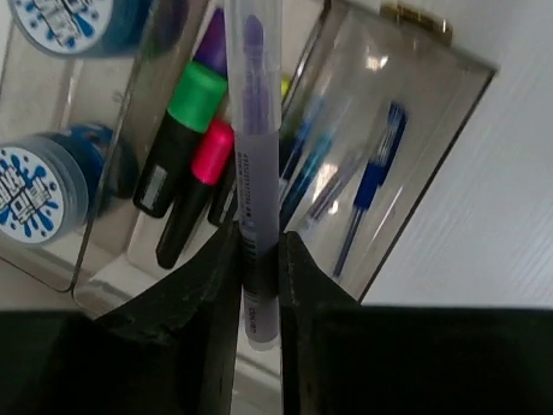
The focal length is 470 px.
Operator: The spot at pixel 208,248 — depth? [meters] Format: JSON
Robot: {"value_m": 0.122}
Operator: How far into the scene is the spot at pixel 97,266, counting from the camera? [meters] Format: JSON
Robot: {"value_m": 0.322}
Operator: Is the separation between the spot at pixel 170,116 and the camera under 0.1 m? Format: JSON
Robot: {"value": false}
Operator: Between the spot at pixel 96,249 and the spot at pixel 540,105, which is at greater depth? Format: JSON
Robot: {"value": "spot at pixel 96,249"}
Operator: Tell me how far into the scene the spot at pixel 451,125 sits, measured from the camera. [meters] Format: JSON
Robot: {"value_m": 0.266}
